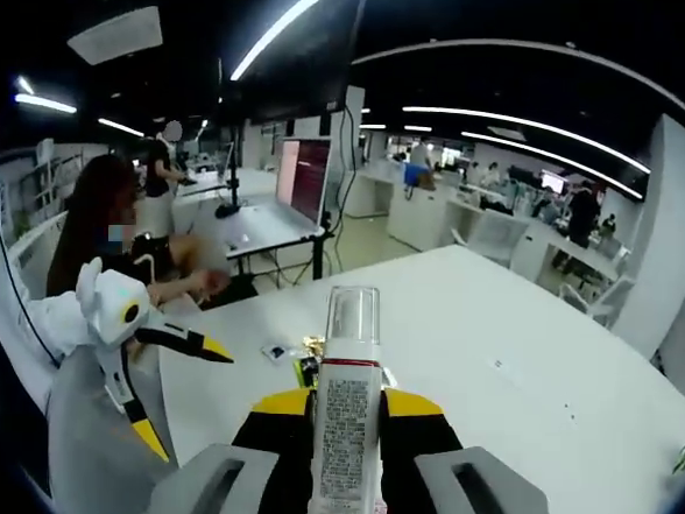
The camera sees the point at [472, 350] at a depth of 0.46 m.
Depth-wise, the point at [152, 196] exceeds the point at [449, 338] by 1.09 m.
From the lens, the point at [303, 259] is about 2.28 m away.
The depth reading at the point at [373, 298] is 0.13 m.
